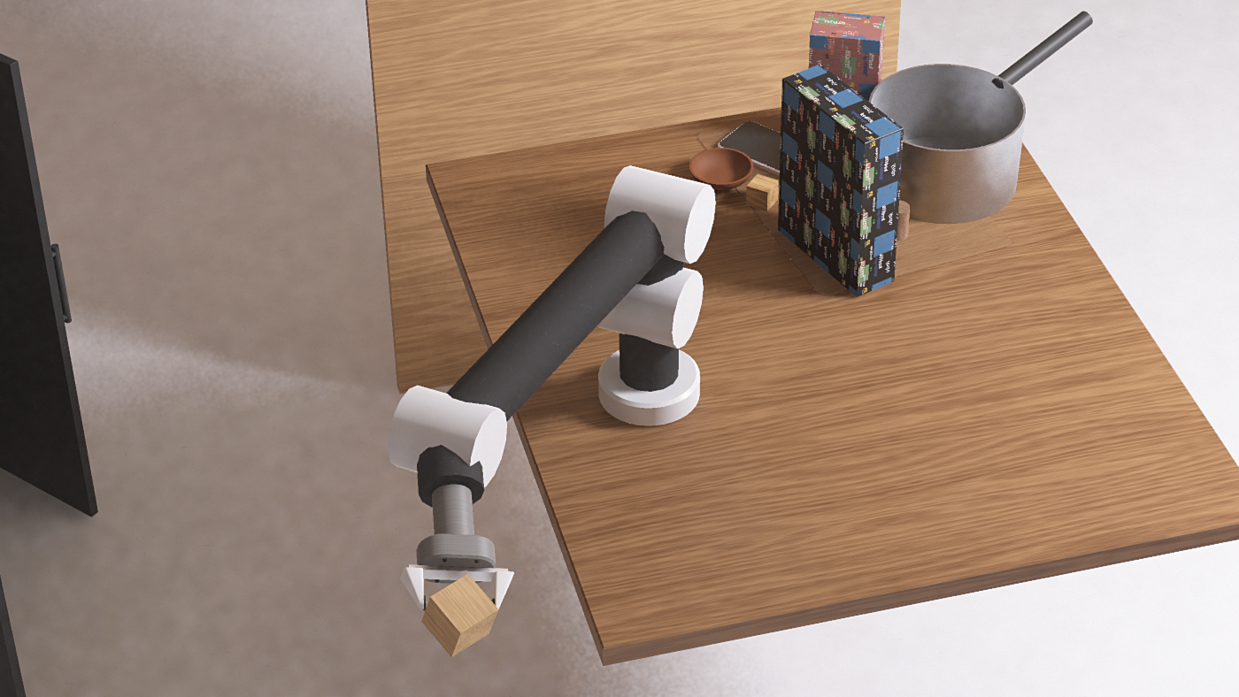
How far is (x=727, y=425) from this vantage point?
322.8cm

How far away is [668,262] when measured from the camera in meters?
3.133

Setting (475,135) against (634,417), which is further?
(475,135)

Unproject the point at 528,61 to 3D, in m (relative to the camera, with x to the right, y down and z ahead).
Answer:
(-0.131, -0.415, 3.999)

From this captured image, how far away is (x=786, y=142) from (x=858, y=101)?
0.128m

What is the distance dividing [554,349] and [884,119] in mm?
551

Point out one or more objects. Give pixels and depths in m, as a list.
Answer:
- bowl (721, 168): 3.622 m
- block (762, 192): 3.539 m

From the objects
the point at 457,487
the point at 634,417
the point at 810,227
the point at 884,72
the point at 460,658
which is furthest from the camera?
the point at 884,72

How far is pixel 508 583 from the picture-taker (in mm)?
2890

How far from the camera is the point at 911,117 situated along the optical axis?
3647 mm

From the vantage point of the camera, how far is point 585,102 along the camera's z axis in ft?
13.348

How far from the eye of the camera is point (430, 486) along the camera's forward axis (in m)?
2.936

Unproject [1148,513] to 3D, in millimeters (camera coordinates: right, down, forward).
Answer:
(593, 185, 3100)

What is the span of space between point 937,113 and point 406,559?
1.026 m

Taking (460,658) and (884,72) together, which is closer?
(460,658)

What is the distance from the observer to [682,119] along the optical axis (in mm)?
4134

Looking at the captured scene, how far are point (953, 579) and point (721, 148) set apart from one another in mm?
826

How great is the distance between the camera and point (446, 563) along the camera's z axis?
9.453 ft
